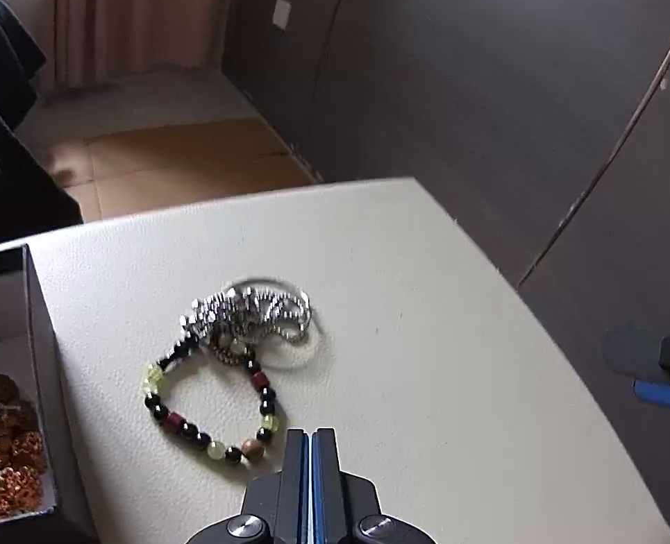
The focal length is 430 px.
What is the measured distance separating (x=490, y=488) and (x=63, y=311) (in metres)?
0.236

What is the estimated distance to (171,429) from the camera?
0.538ft

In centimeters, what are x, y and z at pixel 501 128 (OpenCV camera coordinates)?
(26.9, -23.9, 62.9)

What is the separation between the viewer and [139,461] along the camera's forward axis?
150 mm

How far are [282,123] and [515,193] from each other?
78.1 centimetres

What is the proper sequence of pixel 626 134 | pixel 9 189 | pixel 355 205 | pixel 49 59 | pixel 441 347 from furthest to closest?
pixel 49 59 > pixel 9 189 > pixel 626 134 > pixel 355 205 > pixel 441 347

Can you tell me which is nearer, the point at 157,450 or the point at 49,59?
the point at 157,450

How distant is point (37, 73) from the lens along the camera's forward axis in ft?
3.388

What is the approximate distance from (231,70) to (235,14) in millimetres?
222

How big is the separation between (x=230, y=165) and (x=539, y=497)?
1.043 meters

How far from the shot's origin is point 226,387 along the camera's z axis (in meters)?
0.187

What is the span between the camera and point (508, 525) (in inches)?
6.71

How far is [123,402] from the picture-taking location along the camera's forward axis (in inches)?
6.53

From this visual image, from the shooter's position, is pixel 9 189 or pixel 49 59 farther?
pixel 49 59

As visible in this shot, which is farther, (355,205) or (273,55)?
(273,55)

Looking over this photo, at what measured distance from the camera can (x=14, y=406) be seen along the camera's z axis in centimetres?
12.4

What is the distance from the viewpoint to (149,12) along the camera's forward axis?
113.9 centimetres

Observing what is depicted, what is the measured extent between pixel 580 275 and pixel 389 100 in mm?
506

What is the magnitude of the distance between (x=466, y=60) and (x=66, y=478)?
2.516ft

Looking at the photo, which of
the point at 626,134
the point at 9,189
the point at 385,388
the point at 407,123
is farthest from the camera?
the point at 407,123

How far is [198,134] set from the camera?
1.149 metres

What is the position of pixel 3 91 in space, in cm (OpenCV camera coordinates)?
(-71.1, -43.5, 67.2)

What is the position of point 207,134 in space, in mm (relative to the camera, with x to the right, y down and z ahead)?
(-358, -405, 1157)
